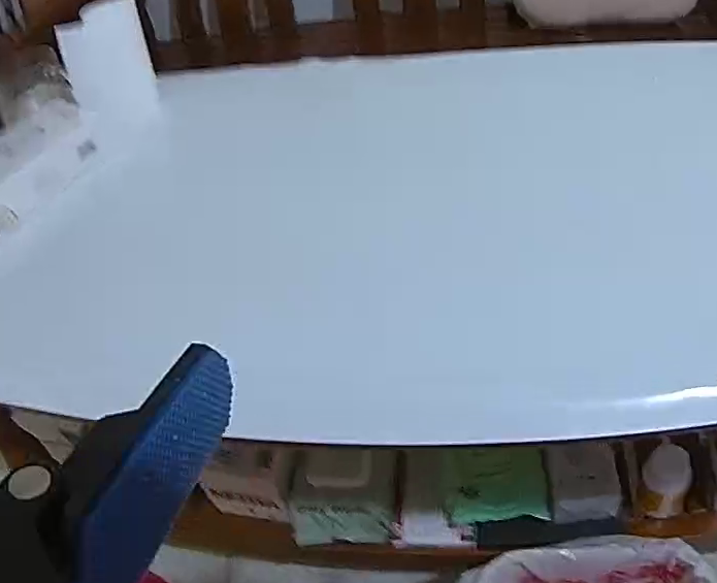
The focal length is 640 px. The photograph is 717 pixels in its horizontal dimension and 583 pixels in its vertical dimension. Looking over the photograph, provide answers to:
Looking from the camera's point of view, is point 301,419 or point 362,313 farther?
point 362,313

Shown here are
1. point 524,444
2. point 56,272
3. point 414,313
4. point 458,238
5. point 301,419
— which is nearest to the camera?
point 524,444

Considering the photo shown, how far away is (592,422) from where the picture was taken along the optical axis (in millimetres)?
319

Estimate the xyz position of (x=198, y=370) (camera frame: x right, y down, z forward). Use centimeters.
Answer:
(-2.9, 1.5, 11.0)

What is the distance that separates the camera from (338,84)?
652mm

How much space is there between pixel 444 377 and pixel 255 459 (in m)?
0.336

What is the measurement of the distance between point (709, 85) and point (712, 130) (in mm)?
94

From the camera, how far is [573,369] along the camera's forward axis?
343 mm

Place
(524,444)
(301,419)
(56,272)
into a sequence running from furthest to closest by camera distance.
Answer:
1. (56,272)
2. (301,419)
3. (524,444)

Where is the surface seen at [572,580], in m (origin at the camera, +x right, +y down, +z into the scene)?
(0.194, 0.296, 0.558)

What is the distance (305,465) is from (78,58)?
1.573 ft

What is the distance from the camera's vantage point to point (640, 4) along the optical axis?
3.708ft

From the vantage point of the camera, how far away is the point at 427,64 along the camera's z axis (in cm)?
65.4

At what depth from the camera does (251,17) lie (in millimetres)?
1487

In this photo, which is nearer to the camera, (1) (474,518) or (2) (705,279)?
(2) (705,279)

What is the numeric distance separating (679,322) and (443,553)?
386 mm

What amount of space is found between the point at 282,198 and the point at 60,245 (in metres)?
0.207

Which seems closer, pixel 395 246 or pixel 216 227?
pixel 395 246

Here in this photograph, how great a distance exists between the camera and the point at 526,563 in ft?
1.816

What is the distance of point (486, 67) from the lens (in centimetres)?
63.0

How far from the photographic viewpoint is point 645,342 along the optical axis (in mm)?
343

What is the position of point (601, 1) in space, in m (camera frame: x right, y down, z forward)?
(0.498, -0.598, 1.143)

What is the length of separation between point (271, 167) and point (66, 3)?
102.6cm
